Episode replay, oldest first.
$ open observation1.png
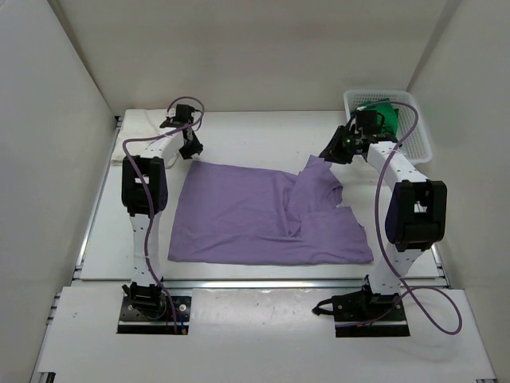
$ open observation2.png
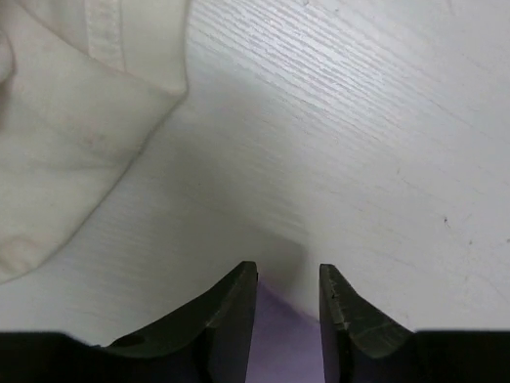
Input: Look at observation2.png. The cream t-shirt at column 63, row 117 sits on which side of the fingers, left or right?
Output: Left.
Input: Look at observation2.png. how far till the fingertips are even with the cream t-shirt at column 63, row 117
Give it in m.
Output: 0.026 meters.
